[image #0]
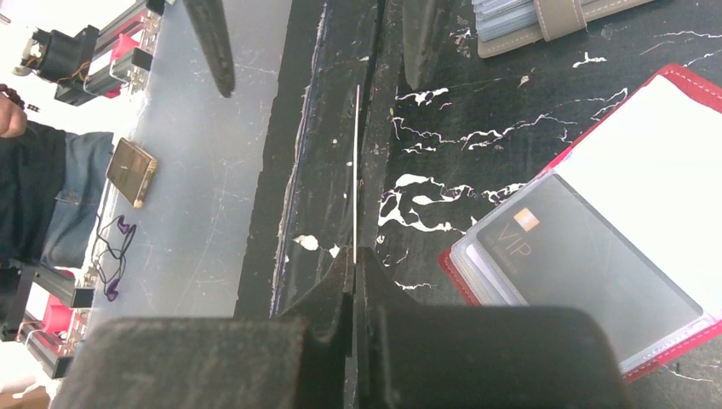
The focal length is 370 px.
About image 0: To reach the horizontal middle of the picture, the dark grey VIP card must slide left.
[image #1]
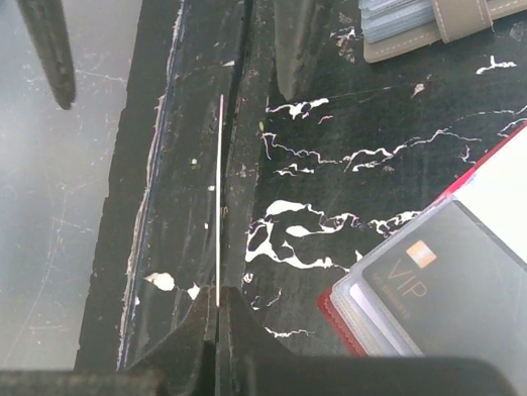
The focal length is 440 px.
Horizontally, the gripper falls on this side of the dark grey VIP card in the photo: left
